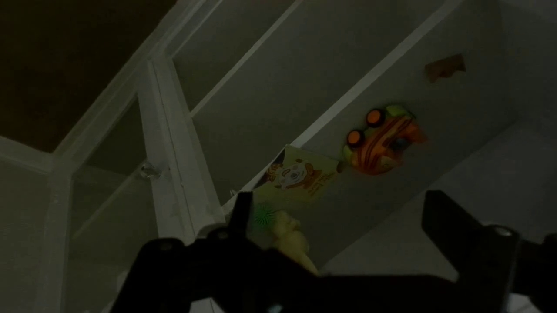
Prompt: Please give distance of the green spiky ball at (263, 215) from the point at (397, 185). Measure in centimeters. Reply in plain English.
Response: Straight-line distance, the green spiky ball at (263, 215) to the point at (397, 185): 31.7 centimeters.

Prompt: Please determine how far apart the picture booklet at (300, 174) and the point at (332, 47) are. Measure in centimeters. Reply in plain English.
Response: As the crow flies, the picture booklet at (300, 174) to the point at (332, 47) is 34.5 centimeters.

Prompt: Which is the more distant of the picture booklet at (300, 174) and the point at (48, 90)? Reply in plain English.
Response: Of the pair the picture booklet at (300, 174) and the point at (48, 90), the one farther out is the point at (48, 90).

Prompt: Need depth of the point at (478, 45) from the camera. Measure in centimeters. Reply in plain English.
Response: From where the picture was taken, the point at (478, 45) is about 47.4 centimeters away.

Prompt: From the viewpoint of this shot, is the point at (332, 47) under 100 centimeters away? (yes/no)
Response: Yes.

